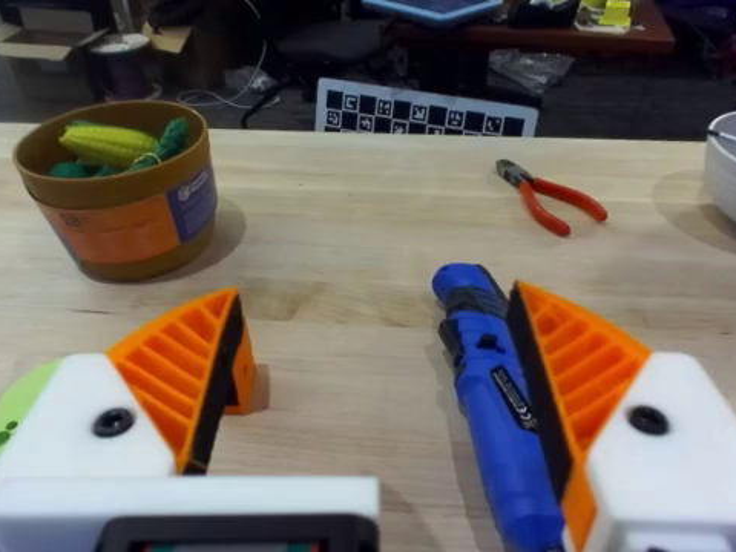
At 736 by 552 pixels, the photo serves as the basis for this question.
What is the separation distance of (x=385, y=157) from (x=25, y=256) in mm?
353

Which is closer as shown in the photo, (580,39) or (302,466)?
(302,466)

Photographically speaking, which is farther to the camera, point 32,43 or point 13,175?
point 32,43

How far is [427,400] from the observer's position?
1.158 feet

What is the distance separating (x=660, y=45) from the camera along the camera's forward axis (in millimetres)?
1243

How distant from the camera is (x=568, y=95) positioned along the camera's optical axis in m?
3.027

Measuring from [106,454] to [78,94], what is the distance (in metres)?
3.611

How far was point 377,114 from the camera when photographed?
158.2 centimetres

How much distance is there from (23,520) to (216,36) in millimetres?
3481

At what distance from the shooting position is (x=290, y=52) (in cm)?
231.2

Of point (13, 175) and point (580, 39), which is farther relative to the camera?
point (580, 39)

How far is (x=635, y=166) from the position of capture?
0.583 meters

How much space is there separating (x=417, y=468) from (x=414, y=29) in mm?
1261

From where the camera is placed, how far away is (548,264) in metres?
0.458

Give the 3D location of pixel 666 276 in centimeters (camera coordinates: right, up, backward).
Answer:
(23.7, -0.1, -44.6)

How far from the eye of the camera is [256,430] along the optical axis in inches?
13.29

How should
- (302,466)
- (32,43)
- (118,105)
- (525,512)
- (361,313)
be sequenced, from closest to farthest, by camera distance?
(525,512)
(302,466)
(361,313)
(118,105)
(32,43)

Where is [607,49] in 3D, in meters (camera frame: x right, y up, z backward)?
(0.548, 0.517, -1.273)

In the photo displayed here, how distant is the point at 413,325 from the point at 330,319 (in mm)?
60

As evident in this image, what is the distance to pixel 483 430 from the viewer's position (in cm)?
29.6

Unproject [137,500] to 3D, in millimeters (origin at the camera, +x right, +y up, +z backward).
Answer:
(-40, -39, -98)

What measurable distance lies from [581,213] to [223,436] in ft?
1.211

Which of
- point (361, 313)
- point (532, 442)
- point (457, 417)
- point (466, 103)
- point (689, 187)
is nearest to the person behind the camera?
point (532, 442)
